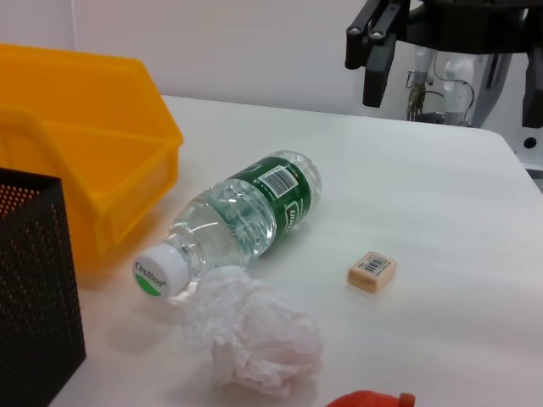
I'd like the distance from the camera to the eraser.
0.353 m.
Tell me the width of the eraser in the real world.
0.027 m.
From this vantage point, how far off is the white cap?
0.297 m.
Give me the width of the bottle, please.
0.055 m.
